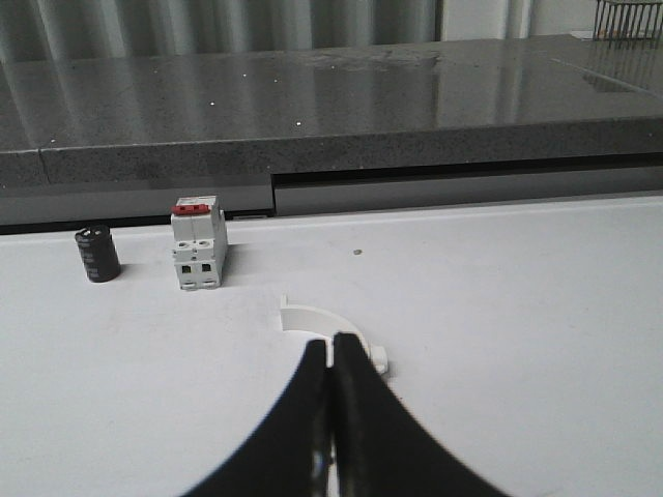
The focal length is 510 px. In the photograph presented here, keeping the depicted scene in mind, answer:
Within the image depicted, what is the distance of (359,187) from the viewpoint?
58.9 cm

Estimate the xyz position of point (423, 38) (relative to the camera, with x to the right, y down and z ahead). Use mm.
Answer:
(200, -417, 1081)

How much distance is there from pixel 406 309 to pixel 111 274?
27.5 centimetres

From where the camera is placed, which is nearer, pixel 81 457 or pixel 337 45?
pixel 81 457

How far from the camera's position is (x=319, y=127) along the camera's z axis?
0.553 m

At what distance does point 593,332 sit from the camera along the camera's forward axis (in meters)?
0.390

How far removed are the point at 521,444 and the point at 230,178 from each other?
1.303 feet

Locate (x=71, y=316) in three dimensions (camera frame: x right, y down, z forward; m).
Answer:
(-0.217, 0.068, 0.437)

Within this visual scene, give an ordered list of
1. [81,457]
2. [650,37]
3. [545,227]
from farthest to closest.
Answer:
[650,37] → [545,227] → [81,457]

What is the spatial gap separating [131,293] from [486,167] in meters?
0.408

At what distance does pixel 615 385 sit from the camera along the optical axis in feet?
1.121

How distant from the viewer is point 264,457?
6.9 centimetres

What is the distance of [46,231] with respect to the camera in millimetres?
581

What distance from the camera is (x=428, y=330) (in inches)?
15.72

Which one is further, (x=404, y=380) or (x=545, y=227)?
(x=545, y=227)

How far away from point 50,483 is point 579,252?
46.5 cm

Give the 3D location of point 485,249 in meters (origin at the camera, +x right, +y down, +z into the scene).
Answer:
(0.156, 0.012, 0.506)

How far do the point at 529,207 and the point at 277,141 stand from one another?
0.296m

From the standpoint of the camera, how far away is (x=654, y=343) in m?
0.376

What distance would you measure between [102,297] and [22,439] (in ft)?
0.507

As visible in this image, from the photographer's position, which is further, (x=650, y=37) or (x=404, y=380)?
(x=650, y=37)

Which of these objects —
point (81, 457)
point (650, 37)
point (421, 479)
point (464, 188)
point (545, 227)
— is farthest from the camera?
point (650, 37)

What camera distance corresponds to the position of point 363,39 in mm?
1042
